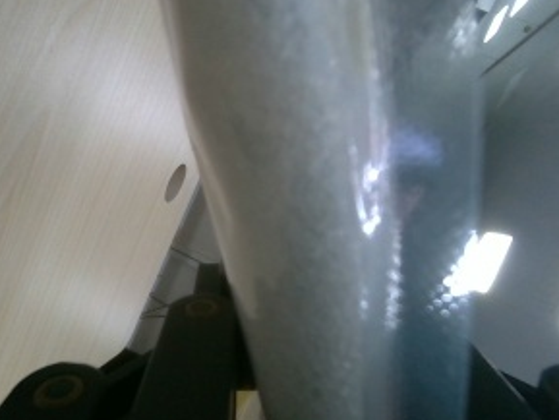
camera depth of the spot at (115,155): 34 cm.
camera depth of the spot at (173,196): 51 cm.
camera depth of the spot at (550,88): 339 cm.
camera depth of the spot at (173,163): 46 cm.
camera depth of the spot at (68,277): 34 cm.
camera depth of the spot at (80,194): 31 cm.
